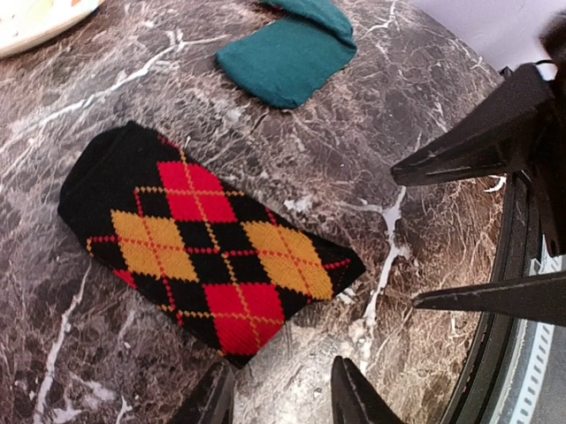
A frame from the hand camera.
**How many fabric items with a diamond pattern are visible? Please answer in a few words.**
One patterned item

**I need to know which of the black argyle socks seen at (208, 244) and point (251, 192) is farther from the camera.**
point (251, 192)

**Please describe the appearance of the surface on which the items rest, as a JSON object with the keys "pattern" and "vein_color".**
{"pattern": "marble", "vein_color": "white"}

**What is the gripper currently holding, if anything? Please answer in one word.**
Nothing

